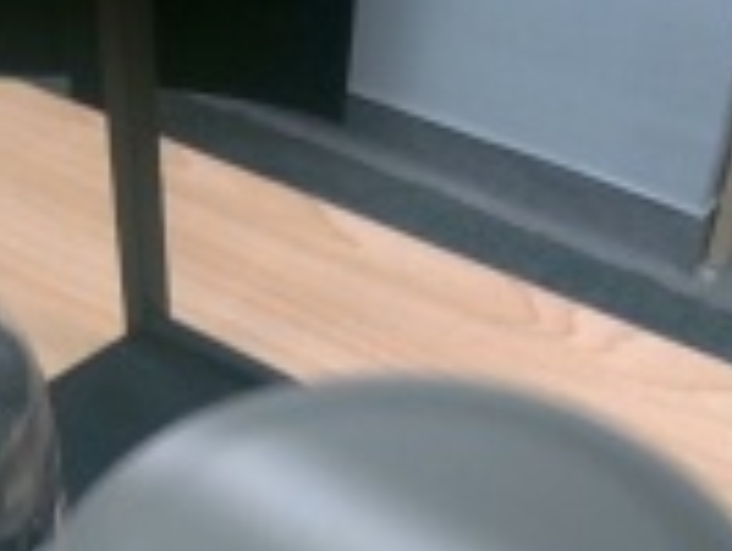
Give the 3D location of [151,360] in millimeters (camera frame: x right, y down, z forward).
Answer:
(-66, 26, 365)

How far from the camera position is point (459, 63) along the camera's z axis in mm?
1710

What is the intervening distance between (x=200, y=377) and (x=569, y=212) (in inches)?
55.59

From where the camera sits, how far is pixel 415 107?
5.874ft

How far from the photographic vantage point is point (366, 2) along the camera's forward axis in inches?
68.56

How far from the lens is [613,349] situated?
401 millimetres

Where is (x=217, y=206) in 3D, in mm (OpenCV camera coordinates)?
(-60, -27, 481)

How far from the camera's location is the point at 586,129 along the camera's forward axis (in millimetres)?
1652

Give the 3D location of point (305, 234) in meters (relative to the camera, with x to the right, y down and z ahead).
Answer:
(-0.024, -0.015, 0.463)

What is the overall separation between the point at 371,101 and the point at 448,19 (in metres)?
0.20

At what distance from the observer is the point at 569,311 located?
1.385 ft

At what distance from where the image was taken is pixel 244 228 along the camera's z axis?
18.35 inches

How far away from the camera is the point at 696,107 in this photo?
154.6cm

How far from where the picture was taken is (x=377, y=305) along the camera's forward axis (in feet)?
1.38
